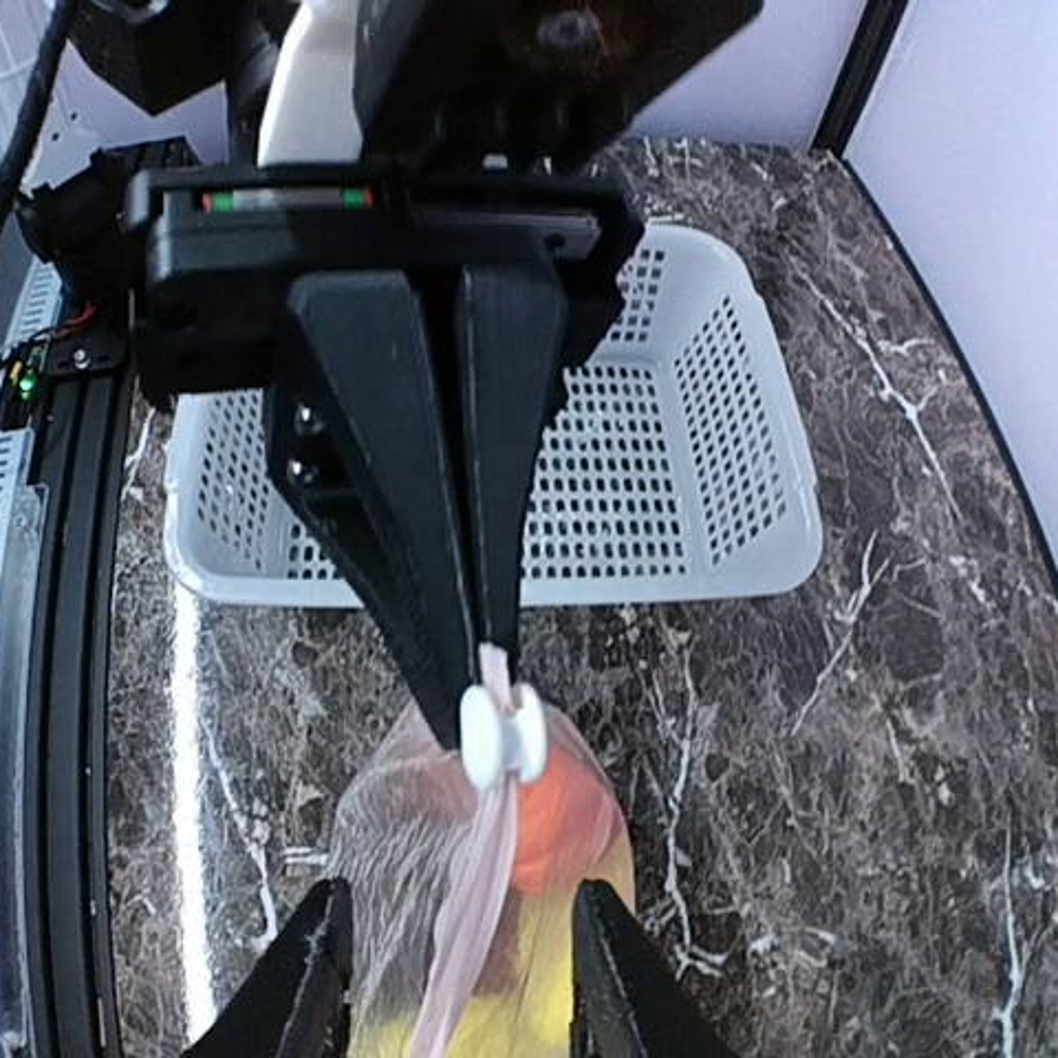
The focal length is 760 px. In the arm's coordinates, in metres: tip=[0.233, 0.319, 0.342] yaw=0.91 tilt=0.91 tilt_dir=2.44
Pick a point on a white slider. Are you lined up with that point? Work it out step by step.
White slider: pixel (503, 743)
Where the gripper would land, going straight down: (437, 891)
Offset right in the image ≈ 0.007 m
Offset up in the image ≈ 0.026 m
Image right, in the arm's axes = (cos(yaw), sin(yaw)) = (cos(0.91), sin(0.91)) = (0.614, 0.790)
Image up, in the arm's axes = (-sin(yaw), cos(yaw)) = (-0.790, 0.614)
Move = offset right × image right + offset up × image up = 0.007 × (0.614, 0.790) + 0.026 × (-0.790, 0.614) = (-0.016, 0.021) m
Target = tip + move = (0.233, 0.319) + (-0.016, 0.021) = (0.217, 0.340) m
Length of the move = √((-0.016)² + 0.021²) = 0.026 m
Lined up (within 0.02 m)? 0.026 ≥ 0.02, so no
